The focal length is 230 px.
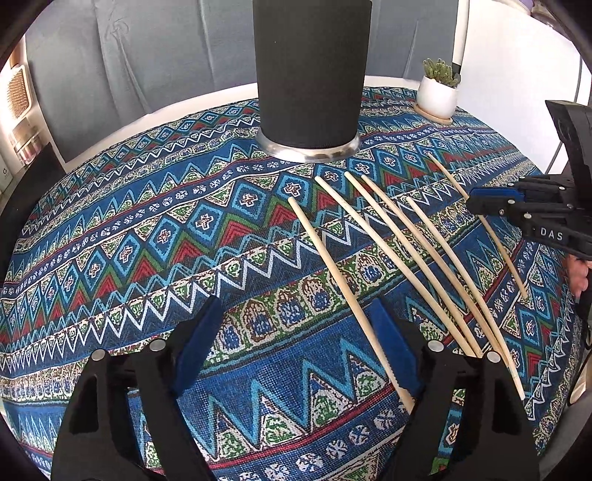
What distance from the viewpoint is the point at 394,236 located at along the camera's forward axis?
153 millimetres

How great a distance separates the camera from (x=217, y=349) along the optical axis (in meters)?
0.11

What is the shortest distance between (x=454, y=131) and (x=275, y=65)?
0.33 meters

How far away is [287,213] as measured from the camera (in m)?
0.17

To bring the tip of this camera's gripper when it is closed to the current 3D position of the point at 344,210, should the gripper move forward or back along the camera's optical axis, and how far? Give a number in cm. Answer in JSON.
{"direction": "forward", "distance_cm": 3.7}

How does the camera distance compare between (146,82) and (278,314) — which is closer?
(278,314)

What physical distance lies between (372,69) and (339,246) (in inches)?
22.85

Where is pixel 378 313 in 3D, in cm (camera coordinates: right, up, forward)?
(4.0, -3.5, 10.1)

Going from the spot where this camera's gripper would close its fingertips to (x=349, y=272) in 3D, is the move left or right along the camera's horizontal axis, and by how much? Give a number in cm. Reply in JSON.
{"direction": "right", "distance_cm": 3.3}

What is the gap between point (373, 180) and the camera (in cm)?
19.1

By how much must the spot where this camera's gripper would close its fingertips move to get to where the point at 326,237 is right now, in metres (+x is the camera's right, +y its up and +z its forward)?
(0.022, 0.037, 0.022)

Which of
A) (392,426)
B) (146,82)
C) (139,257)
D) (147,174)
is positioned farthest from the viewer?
(146,82)

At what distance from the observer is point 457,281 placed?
0.408ft

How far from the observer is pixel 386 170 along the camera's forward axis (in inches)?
7.93

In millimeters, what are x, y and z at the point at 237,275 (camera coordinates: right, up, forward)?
(-35, -21, 135)

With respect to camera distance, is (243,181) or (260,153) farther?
(260,153)

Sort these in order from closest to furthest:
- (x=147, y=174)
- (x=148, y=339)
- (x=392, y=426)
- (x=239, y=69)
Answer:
(x=392, y=426) → (x=148, y=339) → (x=147, y=174) → (x=239, y=69)

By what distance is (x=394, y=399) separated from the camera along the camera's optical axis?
0.292ft

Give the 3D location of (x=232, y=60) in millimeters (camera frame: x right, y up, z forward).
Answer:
(-124, 359, 335)

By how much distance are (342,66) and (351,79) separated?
18mm

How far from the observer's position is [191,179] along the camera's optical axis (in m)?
0.20

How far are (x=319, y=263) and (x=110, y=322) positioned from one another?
0.492 ft

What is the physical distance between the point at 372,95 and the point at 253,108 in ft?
0.78

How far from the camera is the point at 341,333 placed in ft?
0.37

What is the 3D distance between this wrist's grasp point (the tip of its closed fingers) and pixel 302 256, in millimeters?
29

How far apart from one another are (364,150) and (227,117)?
19.6 centimetres
